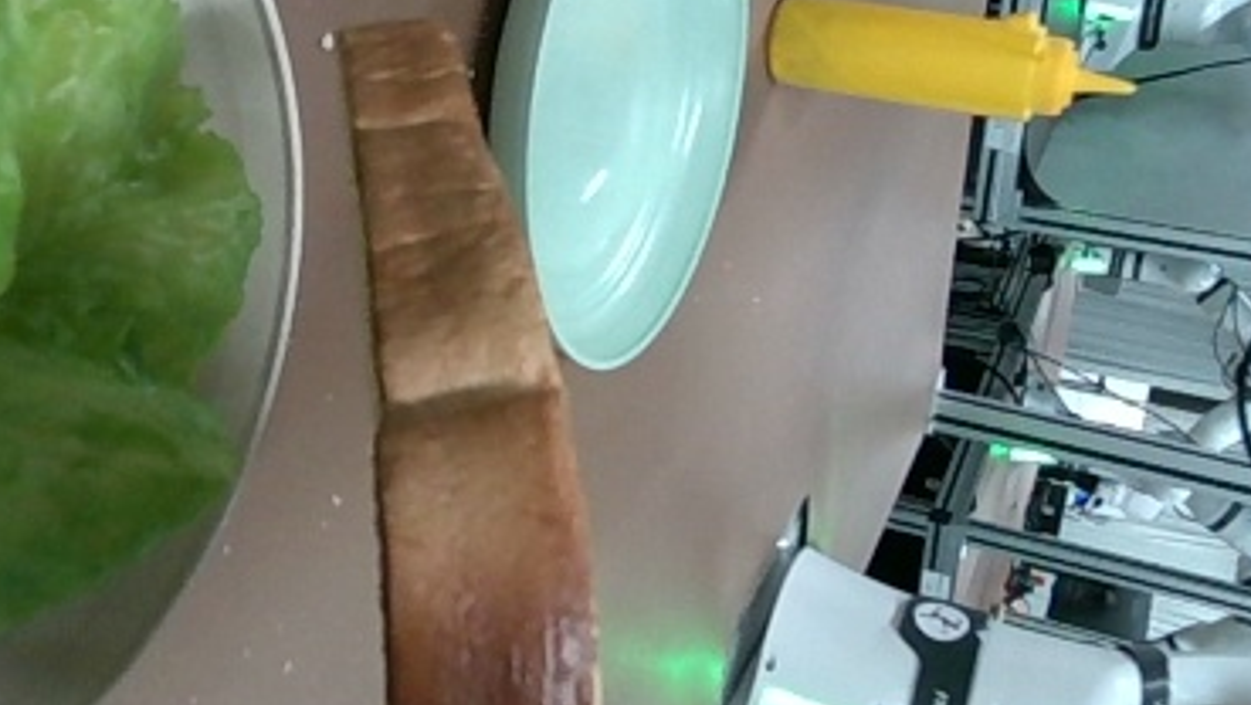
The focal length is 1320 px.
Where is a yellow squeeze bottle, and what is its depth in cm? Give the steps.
Location: (866, 49)
Edge pixels: (946, 109), (955, 14)
Size in the image = sqrt((955 - 946)**2 + (109 - 14)**2) = 95 px
Actual size ~ 4.8 cm
Distance from the camera = focal length * actual size / size in the image = 1320 * 4.8 / 95 = 66.7 cm
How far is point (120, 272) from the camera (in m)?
0.243
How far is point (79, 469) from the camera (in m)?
0.224
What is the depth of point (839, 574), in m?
0.963
